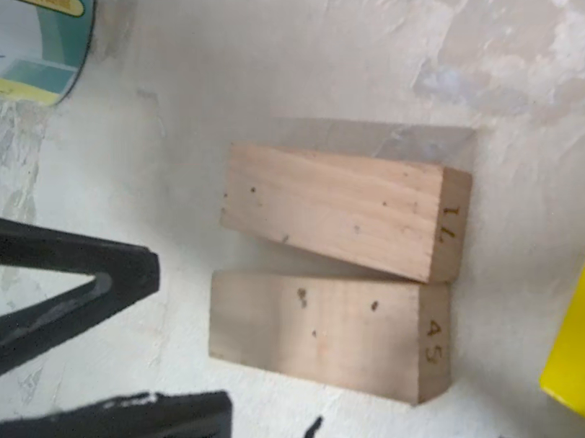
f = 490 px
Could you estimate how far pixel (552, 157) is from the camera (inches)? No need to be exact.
4
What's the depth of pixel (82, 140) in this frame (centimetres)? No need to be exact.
26
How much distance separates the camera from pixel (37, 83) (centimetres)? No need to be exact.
26
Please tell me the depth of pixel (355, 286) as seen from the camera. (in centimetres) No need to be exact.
12
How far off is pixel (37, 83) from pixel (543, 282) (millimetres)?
249
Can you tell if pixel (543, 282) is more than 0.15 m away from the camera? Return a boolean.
False
